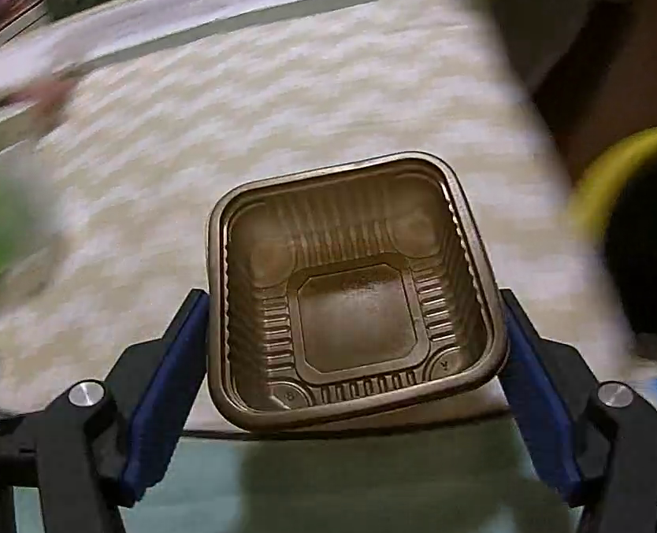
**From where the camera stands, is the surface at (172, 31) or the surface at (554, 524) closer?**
the surface at (554, 524)

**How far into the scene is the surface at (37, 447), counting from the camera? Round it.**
7 cm

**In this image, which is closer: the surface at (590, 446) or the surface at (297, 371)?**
the surface at (590, 446)

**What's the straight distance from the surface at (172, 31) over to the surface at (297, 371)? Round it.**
31 cm

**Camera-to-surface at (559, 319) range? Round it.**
15 cm

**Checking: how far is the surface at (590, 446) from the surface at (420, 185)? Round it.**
8 cm

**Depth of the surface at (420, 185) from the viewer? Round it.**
13 cm

